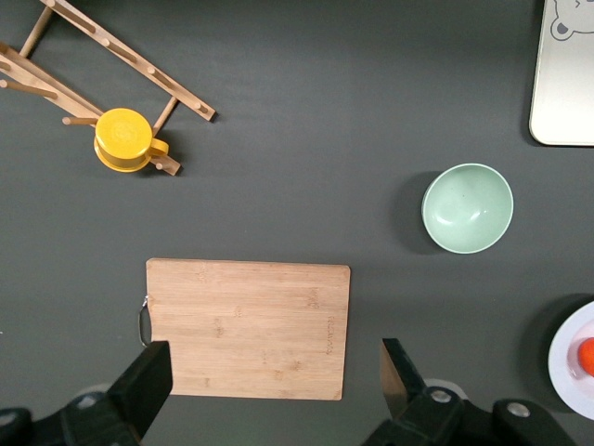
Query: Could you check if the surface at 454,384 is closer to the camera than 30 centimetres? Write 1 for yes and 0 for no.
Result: 0
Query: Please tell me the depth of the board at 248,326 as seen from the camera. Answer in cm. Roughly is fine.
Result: 60 centimetres
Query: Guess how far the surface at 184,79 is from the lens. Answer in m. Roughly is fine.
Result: 0.55 metres
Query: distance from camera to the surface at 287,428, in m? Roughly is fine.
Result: 0.64 metres
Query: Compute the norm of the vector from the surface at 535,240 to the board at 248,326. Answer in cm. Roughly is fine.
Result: 50 centimetres
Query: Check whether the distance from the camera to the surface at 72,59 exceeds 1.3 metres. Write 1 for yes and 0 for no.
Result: 0
